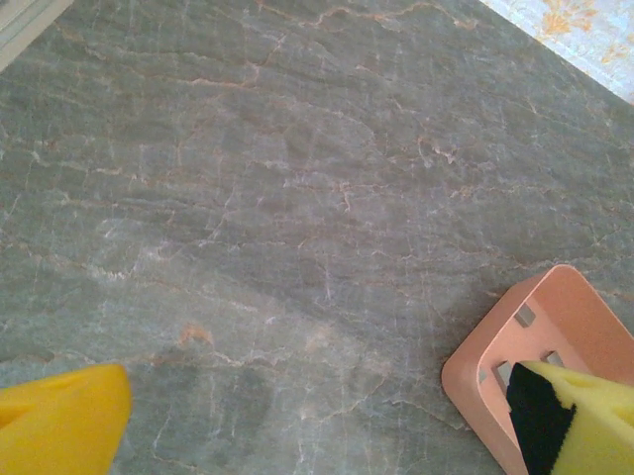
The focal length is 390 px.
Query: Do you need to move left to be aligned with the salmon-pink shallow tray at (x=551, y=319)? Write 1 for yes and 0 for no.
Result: 0
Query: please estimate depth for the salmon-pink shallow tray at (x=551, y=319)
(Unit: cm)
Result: The salmon-pink shallow tray at (x=551, y=319) lies at roughly 30.8 cm from the camera.
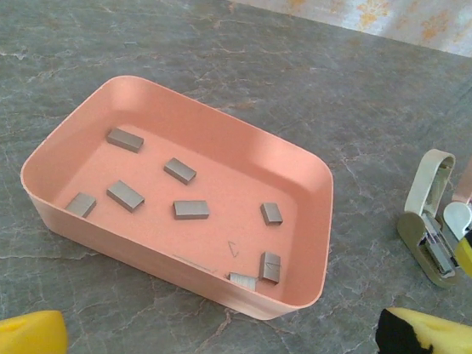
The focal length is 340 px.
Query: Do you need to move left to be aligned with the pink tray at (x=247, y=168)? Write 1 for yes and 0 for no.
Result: 0
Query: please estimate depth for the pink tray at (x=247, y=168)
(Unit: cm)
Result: The pink tray at (x=247, y=168) lies at roughly 28.0 cm from the camera.
